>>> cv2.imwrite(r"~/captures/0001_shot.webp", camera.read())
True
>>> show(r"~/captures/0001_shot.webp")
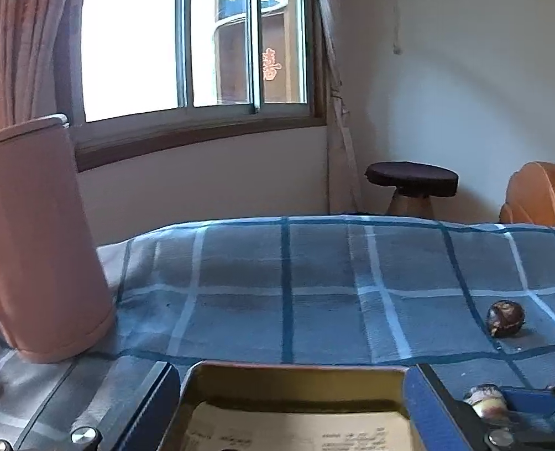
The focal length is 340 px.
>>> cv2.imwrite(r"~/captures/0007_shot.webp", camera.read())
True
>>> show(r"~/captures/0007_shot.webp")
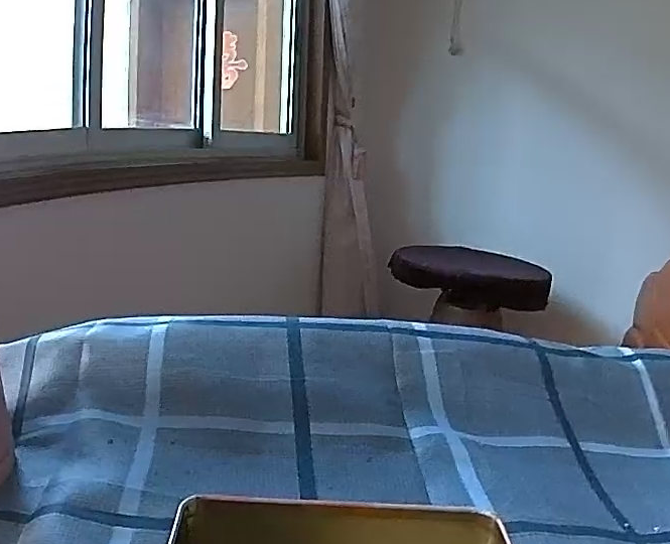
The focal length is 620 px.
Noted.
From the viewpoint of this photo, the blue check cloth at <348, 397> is 43.8 centimeters away.
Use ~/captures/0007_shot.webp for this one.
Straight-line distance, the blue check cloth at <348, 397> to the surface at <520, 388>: 14.2 centimeters.
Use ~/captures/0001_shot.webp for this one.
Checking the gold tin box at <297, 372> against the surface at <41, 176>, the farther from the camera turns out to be the surface at <41, 176>.
